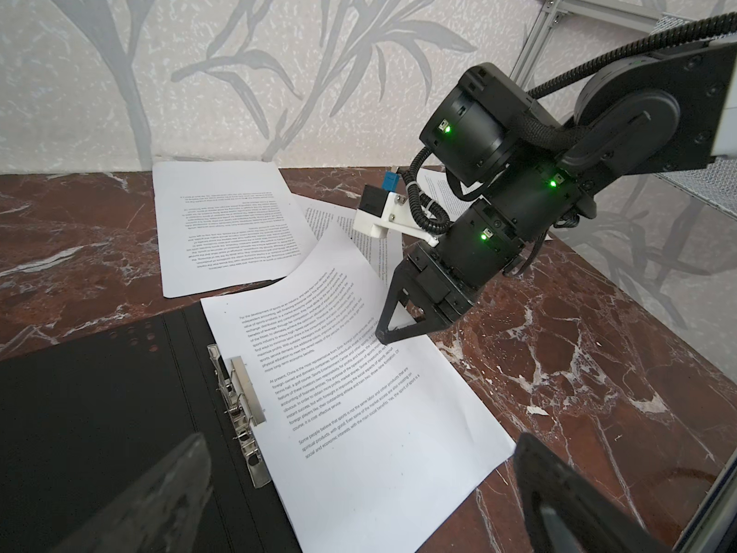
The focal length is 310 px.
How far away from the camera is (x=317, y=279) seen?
1.411 ft

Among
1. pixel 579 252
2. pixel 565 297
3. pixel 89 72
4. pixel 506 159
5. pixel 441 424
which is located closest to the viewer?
pixel 506 159

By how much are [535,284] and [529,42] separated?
55.5 cm

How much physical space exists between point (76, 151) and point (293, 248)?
37.5cm

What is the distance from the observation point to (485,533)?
28.1 centimetres

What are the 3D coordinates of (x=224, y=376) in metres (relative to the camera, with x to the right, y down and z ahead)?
(-0.146, 0.094, 0.309)

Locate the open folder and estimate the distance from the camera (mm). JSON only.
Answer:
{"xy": [62, 407], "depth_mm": 259}

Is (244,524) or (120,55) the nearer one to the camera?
(244,524)

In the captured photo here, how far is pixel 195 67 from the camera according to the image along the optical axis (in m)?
0.480

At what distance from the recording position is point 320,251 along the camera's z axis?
0.473 m

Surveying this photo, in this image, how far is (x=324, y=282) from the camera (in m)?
0.430

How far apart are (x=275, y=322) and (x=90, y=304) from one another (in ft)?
0.645

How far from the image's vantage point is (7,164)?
1.456ft

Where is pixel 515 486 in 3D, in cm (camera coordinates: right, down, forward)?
(14.6, 19.6, 31.6)

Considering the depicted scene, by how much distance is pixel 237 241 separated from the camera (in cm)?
44.7

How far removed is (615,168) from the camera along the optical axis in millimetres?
196

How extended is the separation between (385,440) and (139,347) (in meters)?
0.263

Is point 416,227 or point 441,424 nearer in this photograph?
point 416,227
